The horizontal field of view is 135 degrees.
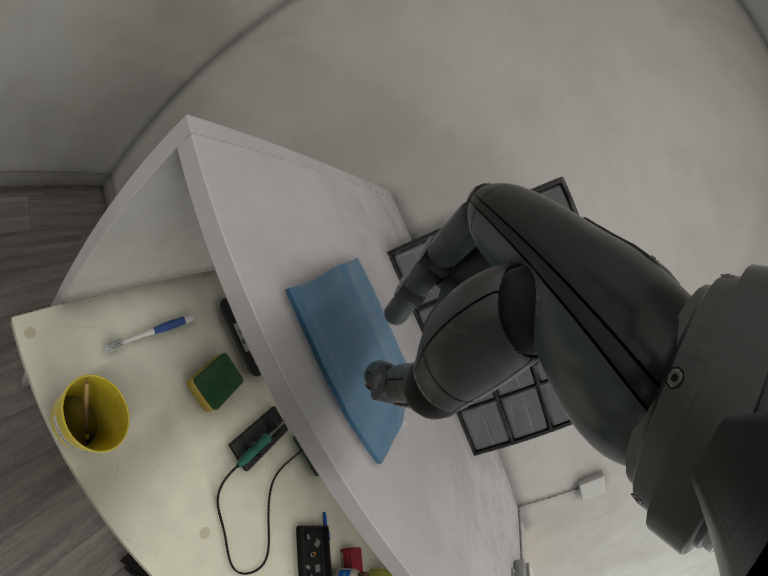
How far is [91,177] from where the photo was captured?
0.937 m

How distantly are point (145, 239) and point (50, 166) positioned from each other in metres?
1.151

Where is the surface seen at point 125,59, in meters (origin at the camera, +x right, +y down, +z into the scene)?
(-0.763, -0.674, 0.576)

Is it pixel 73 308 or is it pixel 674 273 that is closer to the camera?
pixel 73 308

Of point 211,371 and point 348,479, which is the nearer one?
point 348,479

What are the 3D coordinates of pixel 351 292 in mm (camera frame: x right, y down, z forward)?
(-32, 4, 320)

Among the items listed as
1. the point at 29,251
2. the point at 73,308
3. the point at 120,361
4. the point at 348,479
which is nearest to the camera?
the point at 348,479

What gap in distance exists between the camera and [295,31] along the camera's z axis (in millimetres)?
722

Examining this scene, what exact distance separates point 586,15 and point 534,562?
175.2 cm

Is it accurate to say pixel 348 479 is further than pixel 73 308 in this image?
No

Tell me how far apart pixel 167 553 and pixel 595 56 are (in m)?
1.274

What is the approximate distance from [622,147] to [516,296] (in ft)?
2.595

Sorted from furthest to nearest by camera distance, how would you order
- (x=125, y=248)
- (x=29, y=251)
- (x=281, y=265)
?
(x=29, y=251) > (x=125, y=248) > (x=281, y=265)

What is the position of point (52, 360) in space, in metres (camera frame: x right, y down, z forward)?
(-0.422, 0.092, 0.254)

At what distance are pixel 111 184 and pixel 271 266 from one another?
4.676 ft

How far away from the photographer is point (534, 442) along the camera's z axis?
0.751 meters

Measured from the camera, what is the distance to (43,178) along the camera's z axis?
0.714 meters

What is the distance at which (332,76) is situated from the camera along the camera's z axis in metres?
0.723

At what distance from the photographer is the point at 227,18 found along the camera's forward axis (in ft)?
2.177

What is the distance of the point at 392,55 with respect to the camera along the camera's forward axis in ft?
2.215

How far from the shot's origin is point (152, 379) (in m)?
0.397

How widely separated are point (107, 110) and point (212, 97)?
40.6 cm

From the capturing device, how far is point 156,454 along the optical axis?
34.7cm
